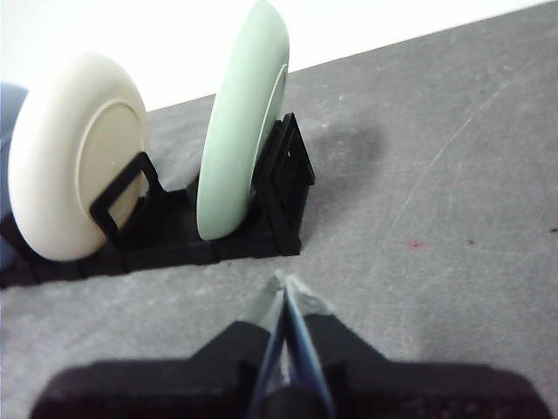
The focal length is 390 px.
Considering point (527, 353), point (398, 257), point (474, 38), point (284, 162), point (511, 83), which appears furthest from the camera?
point (474, 38)

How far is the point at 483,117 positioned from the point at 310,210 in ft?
0.667

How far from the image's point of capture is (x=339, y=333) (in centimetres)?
9.0

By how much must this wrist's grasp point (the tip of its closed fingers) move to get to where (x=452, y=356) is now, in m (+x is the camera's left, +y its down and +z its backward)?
(-0.092, 0.056, -0.085)

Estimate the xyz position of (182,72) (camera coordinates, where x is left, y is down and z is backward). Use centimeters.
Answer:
(20.7, -27.1, -79.0)

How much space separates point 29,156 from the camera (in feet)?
0.935

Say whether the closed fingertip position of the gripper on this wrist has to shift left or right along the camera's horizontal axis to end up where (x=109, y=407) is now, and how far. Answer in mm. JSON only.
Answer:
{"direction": "left", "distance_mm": 23}

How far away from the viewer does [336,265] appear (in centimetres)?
30.4

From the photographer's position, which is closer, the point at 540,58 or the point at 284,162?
the point at 284,162

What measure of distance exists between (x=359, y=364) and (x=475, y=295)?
217 millimetres

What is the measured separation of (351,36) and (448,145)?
39.5 centimetres

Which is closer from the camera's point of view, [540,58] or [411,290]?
[411,290]

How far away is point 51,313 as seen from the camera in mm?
372

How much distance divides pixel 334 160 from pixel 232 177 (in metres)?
0.199

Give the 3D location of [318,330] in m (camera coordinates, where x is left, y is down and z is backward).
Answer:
(-0.008, 0.028, -0.091)

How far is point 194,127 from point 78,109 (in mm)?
368

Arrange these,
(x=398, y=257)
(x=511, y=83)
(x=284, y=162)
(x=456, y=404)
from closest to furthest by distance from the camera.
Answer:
(x=456, y=404), (x=398, y=257), (x=284, y=162), (x=511, y=83)

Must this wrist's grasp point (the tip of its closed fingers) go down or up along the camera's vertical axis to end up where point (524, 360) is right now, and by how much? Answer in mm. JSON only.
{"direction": "down", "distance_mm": 54}

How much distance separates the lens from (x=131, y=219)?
16.28 inches

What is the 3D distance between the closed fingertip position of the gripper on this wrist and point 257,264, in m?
0.206

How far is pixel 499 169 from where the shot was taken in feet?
1.086

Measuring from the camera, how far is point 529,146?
342 millimetres

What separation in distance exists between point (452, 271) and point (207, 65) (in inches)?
25.86

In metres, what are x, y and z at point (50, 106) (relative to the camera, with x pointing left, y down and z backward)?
(0.174, -0.075, -0.291)

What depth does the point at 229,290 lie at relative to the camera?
32.2 centimetres

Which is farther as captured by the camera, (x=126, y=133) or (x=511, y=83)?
(x=511, y=83)

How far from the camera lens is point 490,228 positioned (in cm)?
28.4
